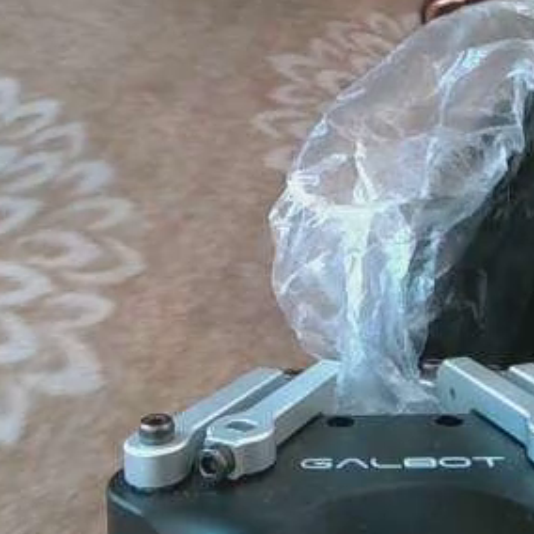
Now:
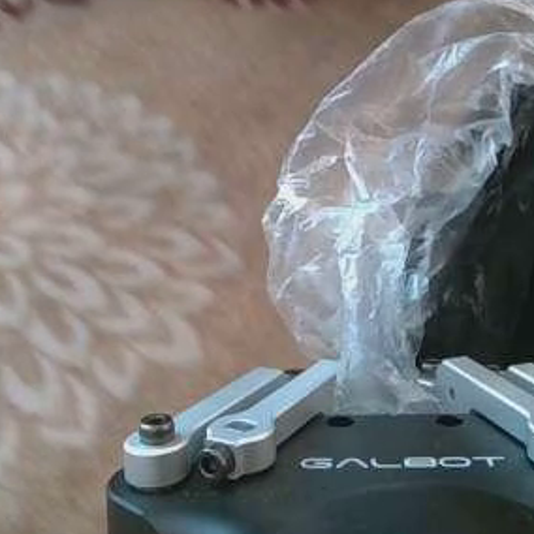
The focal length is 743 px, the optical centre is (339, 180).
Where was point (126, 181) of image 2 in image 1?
[3, 178]
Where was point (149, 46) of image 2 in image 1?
[25, 16]
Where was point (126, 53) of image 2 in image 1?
out of view
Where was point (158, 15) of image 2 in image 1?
out of view
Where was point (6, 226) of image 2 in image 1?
out of view
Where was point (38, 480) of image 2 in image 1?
out of view
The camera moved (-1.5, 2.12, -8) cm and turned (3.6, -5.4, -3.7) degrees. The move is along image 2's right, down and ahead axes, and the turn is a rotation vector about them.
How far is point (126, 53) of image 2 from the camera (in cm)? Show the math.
In image 1: out of view, so can't triangulate
Depth ~ 86.1 cm
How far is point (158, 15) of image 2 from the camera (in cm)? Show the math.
In image 1: out of view, so can't triangulate
Depth ~ 92.6 cm
